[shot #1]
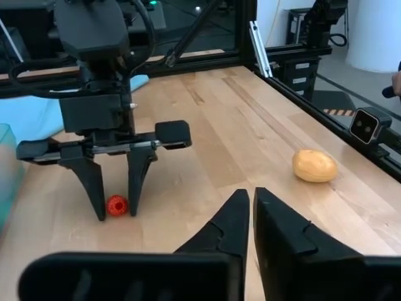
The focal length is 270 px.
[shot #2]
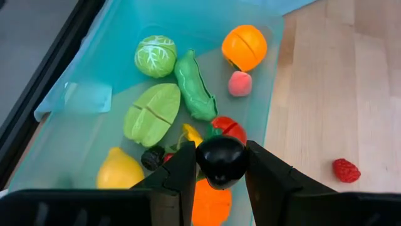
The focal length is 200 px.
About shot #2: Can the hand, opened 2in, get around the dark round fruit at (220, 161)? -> yes
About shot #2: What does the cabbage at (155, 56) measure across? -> 1.8in
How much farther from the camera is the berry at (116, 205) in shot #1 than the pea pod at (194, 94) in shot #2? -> 3.4in
